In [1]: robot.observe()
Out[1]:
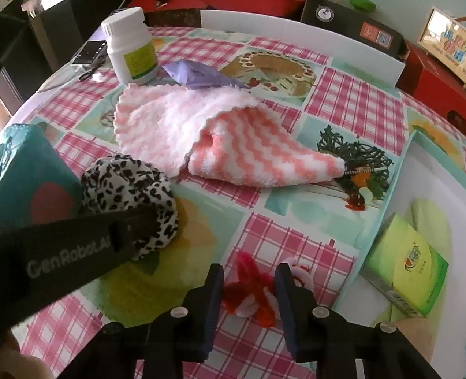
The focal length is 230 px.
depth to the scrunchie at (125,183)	13.2 centimetres
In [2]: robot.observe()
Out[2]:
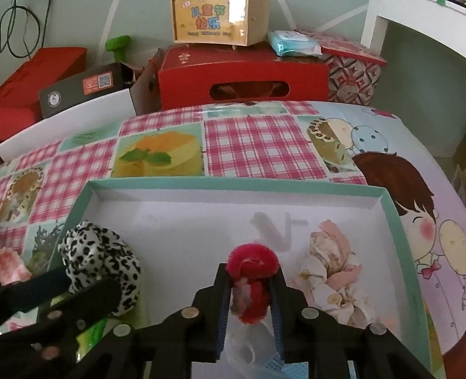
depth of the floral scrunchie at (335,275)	13.0 centimetres
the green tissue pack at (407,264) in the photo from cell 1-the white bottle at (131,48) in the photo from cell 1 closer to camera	The green tissue pack
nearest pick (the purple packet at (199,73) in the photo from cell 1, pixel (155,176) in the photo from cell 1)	Pixel (155,176) in the photo from cell 1
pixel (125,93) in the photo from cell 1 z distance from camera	20.7 centimetres
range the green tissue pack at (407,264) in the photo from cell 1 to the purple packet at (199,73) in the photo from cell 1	21.9 centimetres
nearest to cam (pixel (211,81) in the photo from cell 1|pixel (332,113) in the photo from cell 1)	Pixel (211,81) in the photo from cell 1
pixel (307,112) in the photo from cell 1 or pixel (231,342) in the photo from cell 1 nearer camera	Pixel (231,342) in the photo from cell 1
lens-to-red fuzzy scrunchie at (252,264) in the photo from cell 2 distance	10.2 centimetres
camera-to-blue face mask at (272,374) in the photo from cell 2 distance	10.3 centimetres
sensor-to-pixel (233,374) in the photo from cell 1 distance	10.2 centimetres
